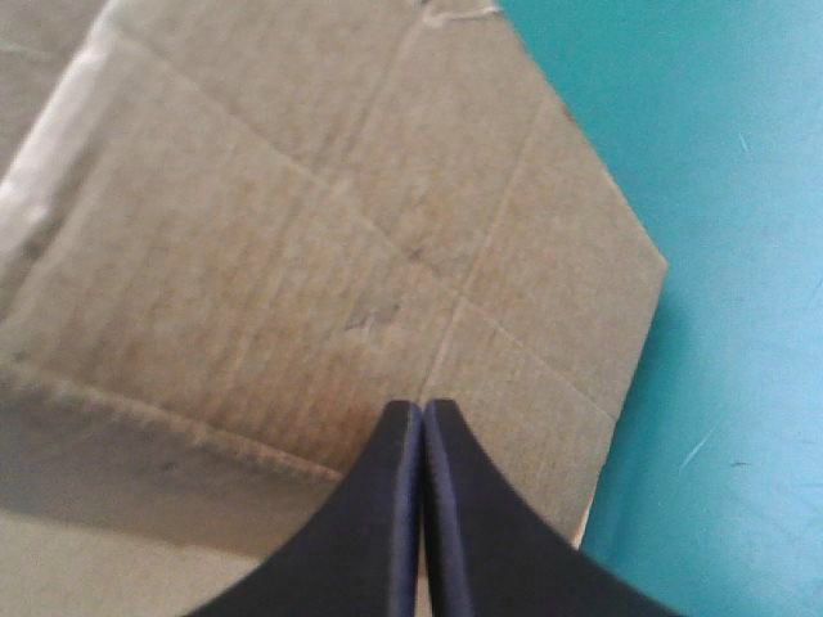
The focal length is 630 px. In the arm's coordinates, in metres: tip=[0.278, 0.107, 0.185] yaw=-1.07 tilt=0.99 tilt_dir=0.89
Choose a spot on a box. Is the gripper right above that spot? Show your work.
Box: pixel (322, 257)
Going straight down, the gripper lands at: (590, 532)
Offset right in the image ≈ -0.001 m
Offset up in the image ≈ 0.025 m
Image right, in the arm's axes = (cos(yaw), sin(yaw)) = (cos(-1.07), sin(-1.07)) = (0.480, -0.877)
Image up, in the arm's axes = (-sin(yaw), cos(yaw)) = (0.877, 0.480)
Move = offset right * image right + offset up * image up = -0.001 * (0.480, -0.877) + 0.025 * (0.877, 0.480) = (0.021, 0.013) m
New position = tip + move = (0.278, 0.107) + (0.021, 0.013) = (0.299, 0.120) m
Distance to move = sqrt(0.021^2 + 0.013^2) = 0.025 m
Lined up (within 0.02 m)? 0.025 >= 0.02, so no
